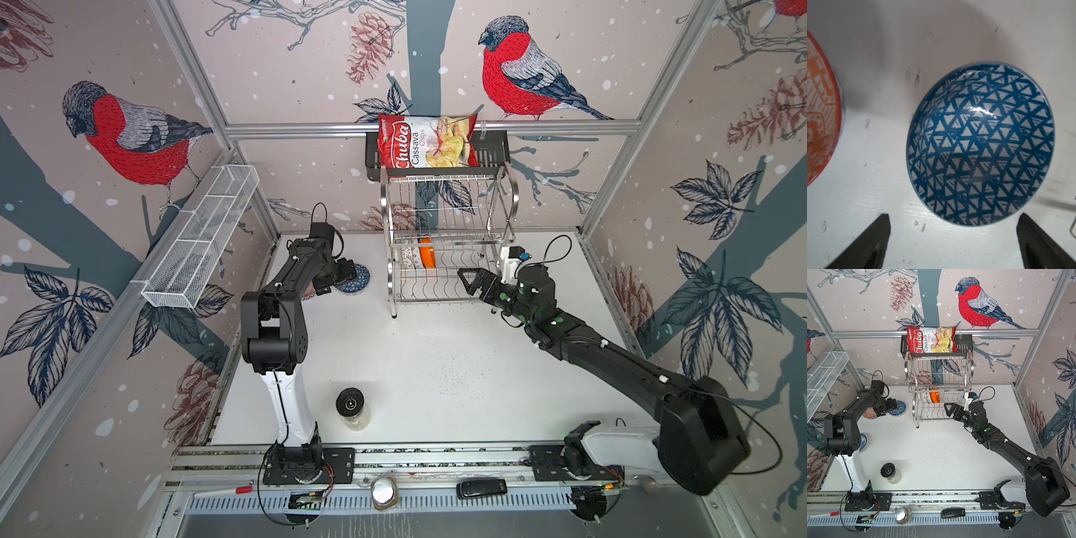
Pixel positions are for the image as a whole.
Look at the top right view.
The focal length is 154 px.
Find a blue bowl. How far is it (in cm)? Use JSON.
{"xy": [981, 146], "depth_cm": 16.1}
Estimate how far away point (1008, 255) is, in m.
0.214
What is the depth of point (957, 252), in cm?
19.4
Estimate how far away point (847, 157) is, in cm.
14.6
